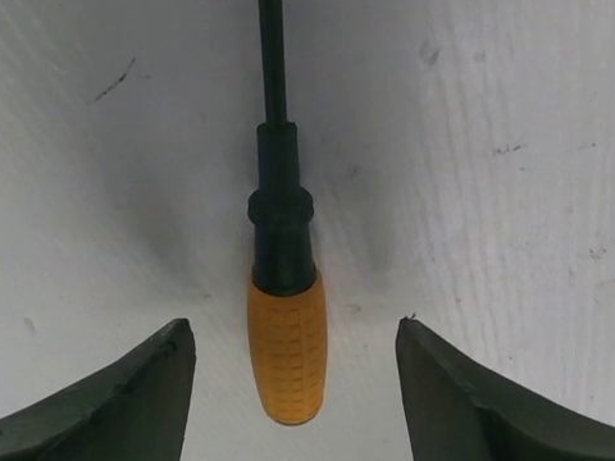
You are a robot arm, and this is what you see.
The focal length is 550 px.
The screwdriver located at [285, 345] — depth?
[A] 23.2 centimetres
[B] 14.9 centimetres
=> B
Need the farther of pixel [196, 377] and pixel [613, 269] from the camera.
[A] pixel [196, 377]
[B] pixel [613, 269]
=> A
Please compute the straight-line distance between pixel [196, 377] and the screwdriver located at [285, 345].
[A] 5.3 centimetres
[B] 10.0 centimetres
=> A
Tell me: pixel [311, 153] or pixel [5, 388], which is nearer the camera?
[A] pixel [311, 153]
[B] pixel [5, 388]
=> A
